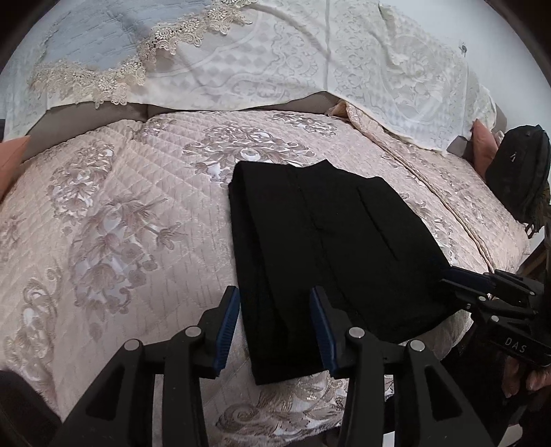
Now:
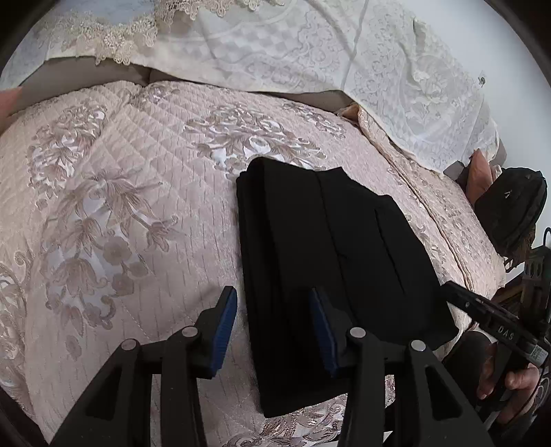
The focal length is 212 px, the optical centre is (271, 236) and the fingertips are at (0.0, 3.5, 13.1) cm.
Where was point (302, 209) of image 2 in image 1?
[281, 198]
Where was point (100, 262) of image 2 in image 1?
[119, 264]
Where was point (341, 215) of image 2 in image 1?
[321, 199]
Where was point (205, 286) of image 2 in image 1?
[204, 273]
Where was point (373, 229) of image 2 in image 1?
[357, 207]
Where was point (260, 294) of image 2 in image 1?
[247, 272]
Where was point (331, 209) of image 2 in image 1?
[310, 195]
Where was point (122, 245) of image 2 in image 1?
[136, 249]
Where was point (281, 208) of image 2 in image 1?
[261, 200]
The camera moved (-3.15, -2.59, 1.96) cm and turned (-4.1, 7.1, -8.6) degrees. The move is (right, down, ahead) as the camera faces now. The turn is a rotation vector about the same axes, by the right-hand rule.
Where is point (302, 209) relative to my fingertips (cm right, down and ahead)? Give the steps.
Same point in image 1: (281, 198)
Lens distortion: small
With the camera's turn undone = (281, 198) rotated by (4.1, -7.1, 8.6) degrees = (262, 182)
Shift in x = 262 - 302 = -40 px
Pixels from centre = 262 - 271 = -9 px
Depth = (focal length * move right - pixels from centre * move ahead) / shift = (212 * (-3.15) - (-9) * 1.96) / (-40) = (-667.8 - (-17.64)) / (-40) = -650.16 / (-40) = 16.3 cm
Right of the camera = (x - centre x) * depth / focal length = (302 - 271) * 16.3 / 212 = 2.4 cm
Down from the camera = (y - centre y) * depth / focal length = (209 - 236) * 16.3 / 212 = -2.1 cm
Offset = (right, down, depth) - fingertips = (2.4, -2.1, 16.3) - (0.0, 3.5, 13.1) = (2.4, -5.6, 3.2) cm
Between the fingers? no
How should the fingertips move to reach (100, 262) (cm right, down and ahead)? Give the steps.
Same point in image 1: (119, 264)
Lens distortion: too large to triangulate
Depth ~ 11.4 cm
Right of the camera ~ -12.2 cm
Down from the camera ~ 1.9 cm
Offset = (right, down, depth) - fingertips = (-12.2, 1.9, 11.4) - (0.0, 3.5, 13.1) = (-12.2, -1.6, -1.7) cm
Between the fingers? no
